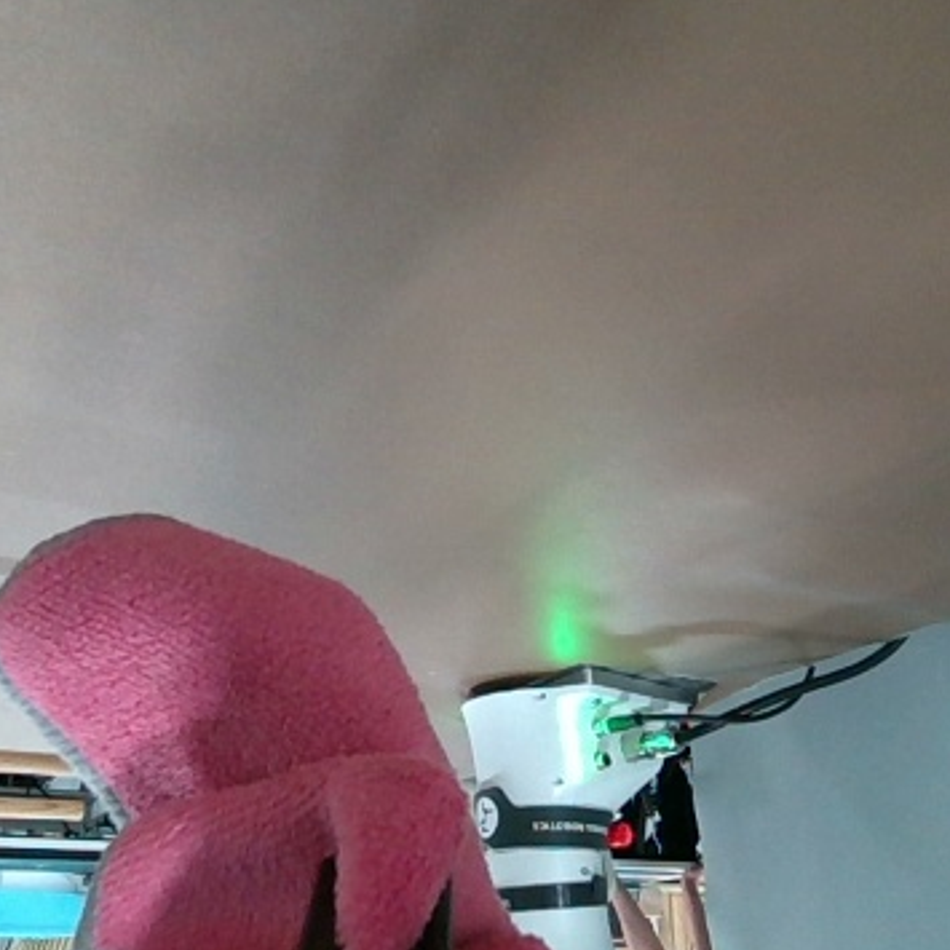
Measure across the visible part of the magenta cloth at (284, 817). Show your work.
True size ≈ 6.2 cm
Endpoints: (93, 914), (437, 741)
Apparent size = √((437 - 93)² + (914 - 741)²) = 385 px
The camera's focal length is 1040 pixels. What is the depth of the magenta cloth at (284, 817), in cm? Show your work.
Distance from the camera = focal length · true size / apparent size = 1040 · 6.2 / 385 = 16.7 cm
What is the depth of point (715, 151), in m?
0.338
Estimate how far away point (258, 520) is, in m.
0.603
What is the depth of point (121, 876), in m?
0.159
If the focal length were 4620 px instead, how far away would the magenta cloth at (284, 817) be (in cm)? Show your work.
Distance from the camera = focal length · true size / apparent size = 4620 · 6.2 / 385 = 74.4 cm
